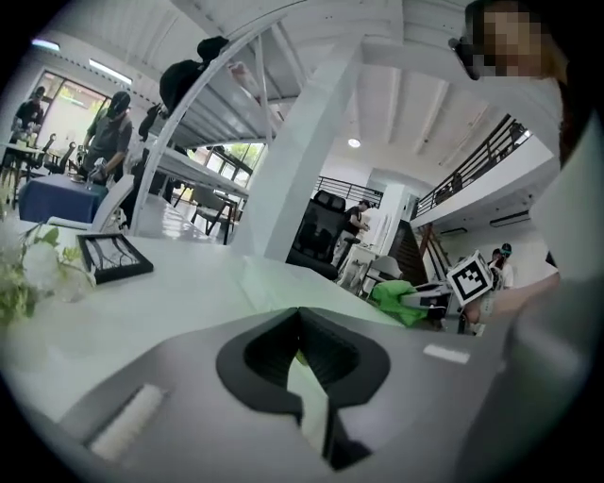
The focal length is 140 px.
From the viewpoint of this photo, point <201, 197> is 125cm away.
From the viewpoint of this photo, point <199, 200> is 126cm away.
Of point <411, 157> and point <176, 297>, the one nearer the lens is point <176, 297>.
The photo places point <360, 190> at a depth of 603cm.
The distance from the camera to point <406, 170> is 489cm.
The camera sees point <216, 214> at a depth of 138cm.
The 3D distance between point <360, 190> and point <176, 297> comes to 702cm.
